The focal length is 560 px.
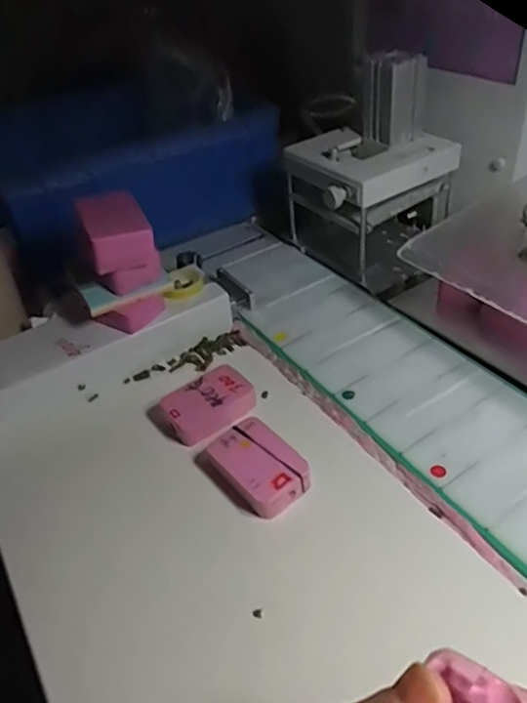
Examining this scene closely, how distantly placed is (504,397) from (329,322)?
0.553ft

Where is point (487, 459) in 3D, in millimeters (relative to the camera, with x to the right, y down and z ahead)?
(157, 75, 391)

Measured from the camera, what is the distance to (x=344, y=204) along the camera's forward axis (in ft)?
1.742

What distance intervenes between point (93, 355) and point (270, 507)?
0.685 feet

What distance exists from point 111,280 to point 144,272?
2.9cm

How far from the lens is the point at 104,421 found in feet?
1.628

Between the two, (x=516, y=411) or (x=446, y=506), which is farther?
(x=516, y=411)

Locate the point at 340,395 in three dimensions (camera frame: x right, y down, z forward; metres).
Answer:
(0.062, 0.036, 0.451)

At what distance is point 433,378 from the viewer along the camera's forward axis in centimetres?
45.7

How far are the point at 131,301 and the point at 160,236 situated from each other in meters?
0.193

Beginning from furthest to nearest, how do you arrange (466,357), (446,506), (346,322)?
(346,322)
(466,357)
(446,506)

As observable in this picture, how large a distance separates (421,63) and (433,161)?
91 millimetres

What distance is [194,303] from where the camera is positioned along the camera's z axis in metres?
0.513

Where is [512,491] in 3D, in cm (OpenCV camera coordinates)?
(16.4, 9.2, 36.8)

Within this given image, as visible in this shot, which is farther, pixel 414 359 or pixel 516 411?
pixel 414 359

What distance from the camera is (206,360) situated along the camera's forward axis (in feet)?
1.685

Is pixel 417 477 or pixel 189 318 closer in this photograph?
pixel 417 477

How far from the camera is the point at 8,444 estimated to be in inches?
18.26

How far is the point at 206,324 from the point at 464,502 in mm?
271

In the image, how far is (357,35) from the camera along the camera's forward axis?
25.17 inches

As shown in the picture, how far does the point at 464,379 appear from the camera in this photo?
1.487ft

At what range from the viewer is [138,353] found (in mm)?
496

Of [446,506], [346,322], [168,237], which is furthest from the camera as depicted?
[168,237]
